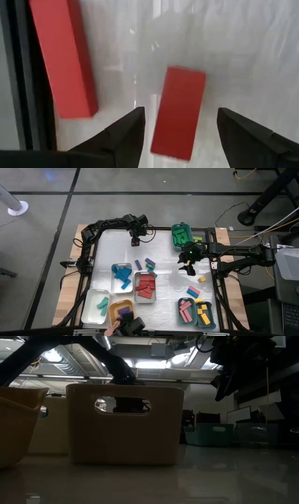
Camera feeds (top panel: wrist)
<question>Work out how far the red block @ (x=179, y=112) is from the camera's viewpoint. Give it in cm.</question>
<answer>About 12.0 centimetres</answer>
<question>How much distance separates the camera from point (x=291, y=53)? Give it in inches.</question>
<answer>About 4.9 inches</answer>
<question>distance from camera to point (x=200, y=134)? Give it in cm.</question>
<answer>About 15.2 centimetres</answer>
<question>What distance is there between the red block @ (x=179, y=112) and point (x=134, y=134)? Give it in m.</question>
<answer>About 0.044 metres</answer>
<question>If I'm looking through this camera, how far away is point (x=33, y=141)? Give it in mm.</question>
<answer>About 163 millimetres</answer>
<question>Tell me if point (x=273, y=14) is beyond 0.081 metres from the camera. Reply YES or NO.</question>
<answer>YES</answer>
